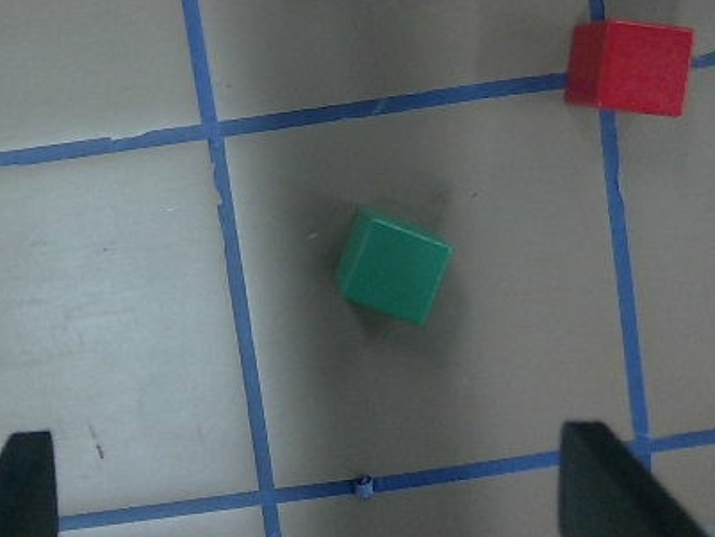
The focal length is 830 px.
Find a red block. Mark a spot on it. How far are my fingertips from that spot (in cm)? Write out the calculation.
Where the fingertips would meet: at (300, 444), depth ≈ 16.0 cm
Red block: at (626, 65), depth ≈ 45.3 cm
Forward = object depth - fingertip depth = 45.3 - 16.0 = 29.3 cm
Right of the fingertips ≈ 20.1 cm
Down from the fingertips ≈ -10.3 cm
Total distance = sqrt(forward^2 + right^2 + down^2) = sqrt(29.3^2 + 20.1^2 + (-10.3)^2) = 37.0 cm
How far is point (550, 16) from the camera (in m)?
0.500
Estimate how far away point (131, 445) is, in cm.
52.4
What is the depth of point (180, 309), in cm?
51.6
